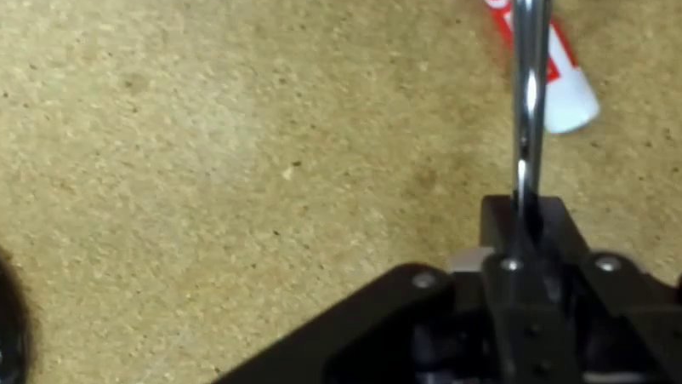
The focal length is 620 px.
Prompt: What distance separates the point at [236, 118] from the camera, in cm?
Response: about 22.0 cm

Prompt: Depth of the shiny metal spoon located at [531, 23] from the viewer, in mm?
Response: about 127 mm

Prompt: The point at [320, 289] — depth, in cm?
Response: about 23.5 cm

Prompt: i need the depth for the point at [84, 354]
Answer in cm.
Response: about 25.0 cm

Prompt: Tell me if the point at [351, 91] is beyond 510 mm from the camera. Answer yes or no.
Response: no

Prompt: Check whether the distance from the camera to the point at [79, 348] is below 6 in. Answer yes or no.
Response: no

